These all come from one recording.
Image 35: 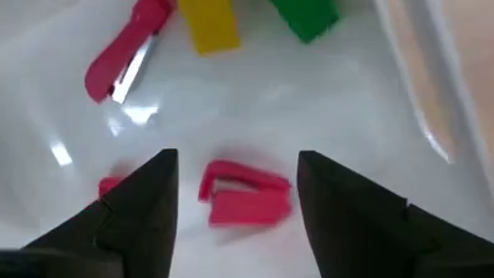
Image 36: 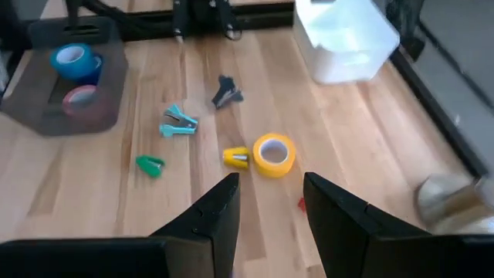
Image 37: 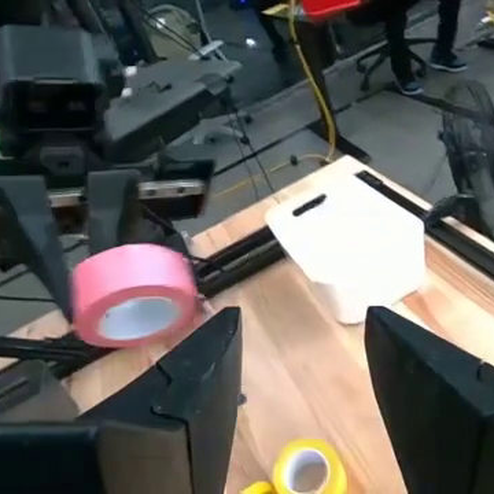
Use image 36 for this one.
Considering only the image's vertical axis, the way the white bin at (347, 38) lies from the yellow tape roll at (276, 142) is up.
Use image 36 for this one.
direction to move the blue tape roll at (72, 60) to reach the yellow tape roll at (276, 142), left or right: right
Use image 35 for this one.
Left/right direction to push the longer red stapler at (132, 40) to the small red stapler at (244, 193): right.
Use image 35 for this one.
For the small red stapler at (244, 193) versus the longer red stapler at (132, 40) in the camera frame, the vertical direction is down.
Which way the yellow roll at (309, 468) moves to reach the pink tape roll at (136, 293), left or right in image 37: left.
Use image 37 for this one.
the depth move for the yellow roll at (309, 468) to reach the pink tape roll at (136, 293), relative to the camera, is closer
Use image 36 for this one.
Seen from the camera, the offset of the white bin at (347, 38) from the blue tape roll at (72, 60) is 19.0 inches to the right, 2.4 inches up and 2.4 inches forward.
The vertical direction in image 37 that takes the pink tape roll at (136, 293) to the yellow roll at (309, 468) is down.
